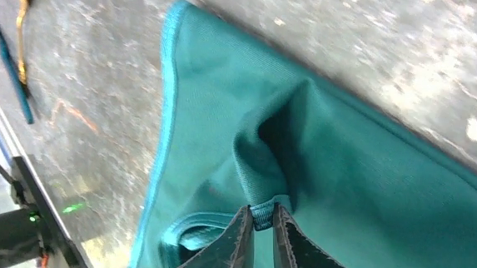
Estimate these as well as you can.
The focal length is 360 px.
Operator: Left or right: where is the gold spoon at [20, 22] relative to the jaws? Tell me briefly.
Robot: Left.
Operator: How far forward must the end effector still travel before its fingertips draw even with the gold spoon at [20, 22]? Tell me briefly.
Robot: 9.7 in in the pointing direction.
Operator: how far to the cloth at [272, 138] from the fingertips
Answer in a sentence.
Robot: The cloth at [272, 138] is 1.3 in away.
